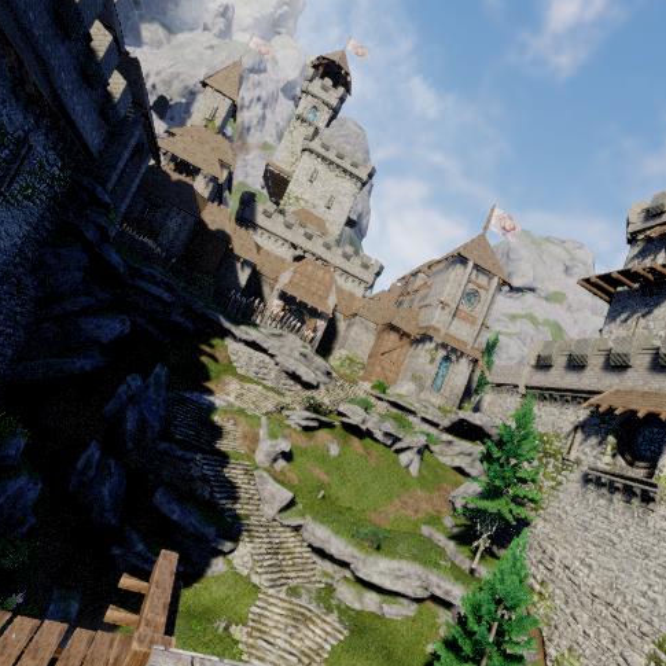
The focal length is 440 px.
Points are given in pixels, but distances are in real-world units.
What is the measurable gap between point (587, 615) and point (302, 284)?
36.6 m

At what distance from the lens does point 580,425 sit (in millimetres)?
25135

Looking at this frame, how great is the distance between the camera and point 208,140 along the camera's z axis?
49076 mm

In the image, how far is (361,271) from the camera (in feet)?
211

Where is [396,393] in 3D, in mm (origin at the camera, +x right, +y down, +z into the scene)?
(6298, 6012, 42243)

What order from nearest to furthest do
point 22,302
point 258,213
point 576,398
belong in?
point 22,302 < point 576,398 < point 258,213

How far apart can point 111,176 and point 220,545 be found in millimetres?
21138

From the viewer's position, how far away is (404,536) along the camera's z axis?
2559 centimetres

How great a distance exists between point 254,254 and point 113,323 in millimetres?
21146

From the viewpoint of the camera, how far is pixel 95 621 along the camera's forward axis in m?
17.8

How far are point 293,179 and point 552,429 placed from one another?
2132 inches

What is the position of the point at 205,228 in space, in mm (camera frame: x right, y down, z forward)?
(-11332, -9254, 41586)

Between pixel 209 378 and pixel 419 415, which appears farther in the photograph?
pixel 419 415

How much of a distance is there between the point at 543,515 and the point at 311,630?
50.0ft

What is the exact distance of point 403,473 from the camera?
3255 centimetres

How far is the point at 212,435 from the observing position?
1068 inches

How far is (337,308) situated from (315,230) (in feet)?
54.6

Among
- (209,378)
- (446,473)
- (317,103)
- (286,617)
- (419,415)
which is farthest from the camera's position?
(317,103)

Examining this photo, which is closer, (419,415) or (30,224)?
(30,224)

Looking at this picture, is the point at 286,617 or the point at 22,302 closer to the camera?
the point at 286,617

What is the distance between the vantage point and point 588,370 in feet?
85.8

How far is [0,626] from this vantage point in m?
4.40

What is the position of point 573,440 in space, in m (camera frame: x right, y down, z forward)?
(14.65, 6.55, 25.21)
